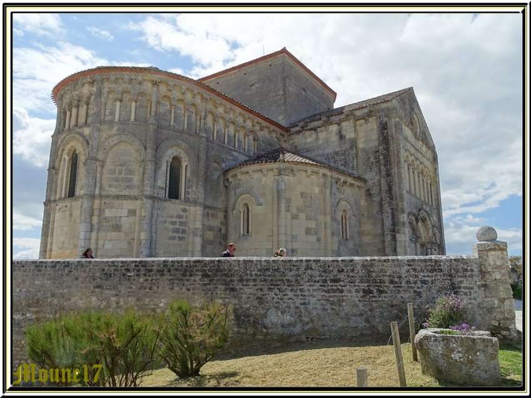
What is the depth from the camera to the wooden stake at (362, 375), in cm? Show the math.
Edge pixels: (361, 367), (361, 387)
True size across the view ≈ 24.6 cm
Apparent size = 387 − 367 = 20 px
Focal length ≈ 380 px
Distance from the camera = focal length × true size / apparent size = 380 × 24.6 / 20 = 467.4 cm
